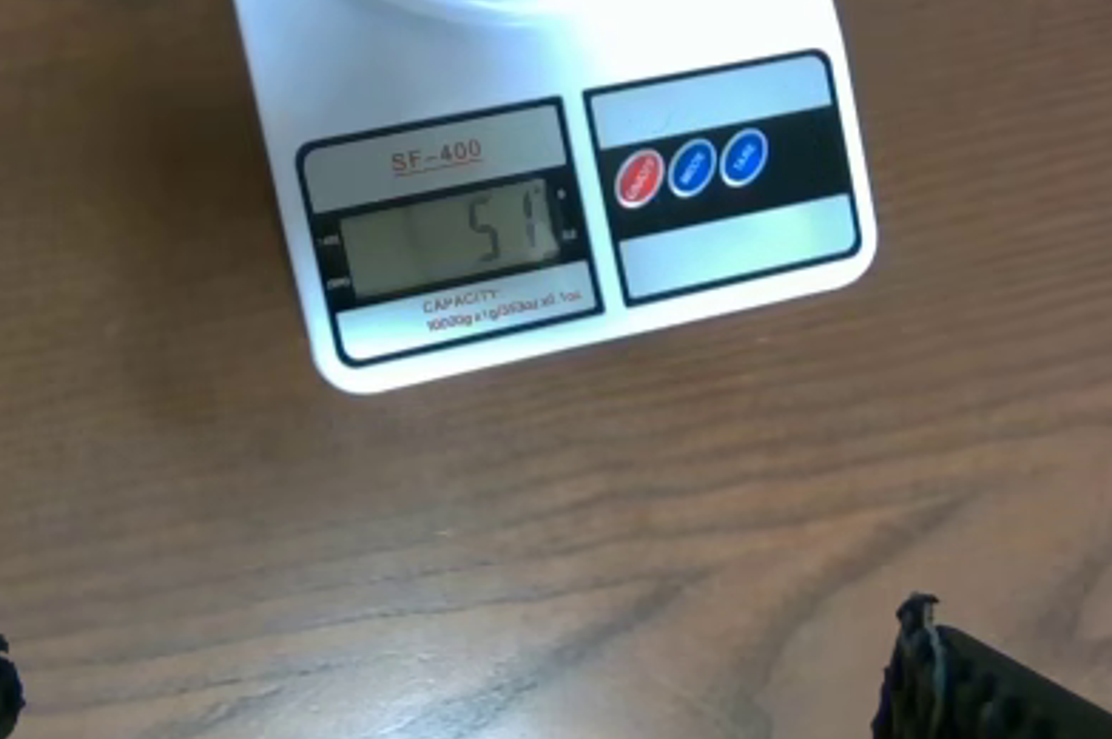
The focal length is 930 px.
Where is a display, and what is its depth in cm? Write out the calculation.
Location: (467, 234)
Endpoints: (348, 259), (549, 217)
Size in pixels = sqrt((549 - 348)^2 + (259 - 217)^2) = 205 px
Actual size ≈ 5.0 cm
Distance = focal length * actual size / size in pixels = 930 * 5.0 / 205 = 22.7 cm
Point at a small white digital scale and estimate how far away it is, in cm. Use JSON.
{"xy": [564, 137], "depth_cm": 23.0}
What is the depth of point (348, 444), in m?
0.237
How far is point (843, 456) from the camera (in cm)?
25.2
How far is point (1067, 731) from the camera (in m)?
0.071
